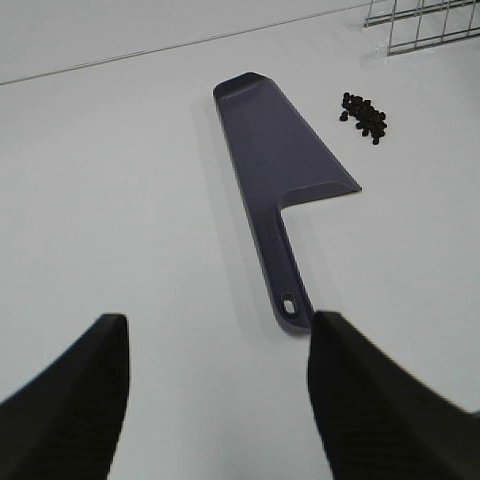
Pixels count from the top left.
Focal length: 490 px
(1) How far must I push the gripper forward so the fingertips line up with the dustpan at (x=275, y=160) (millimetres)? A rough figure will do.
Solution: 416 mm
(2) How far do the fingertips need to slide left or right to match up with the dustpan (millimetres)? A rough figure will do.
Solution: right 69 mm
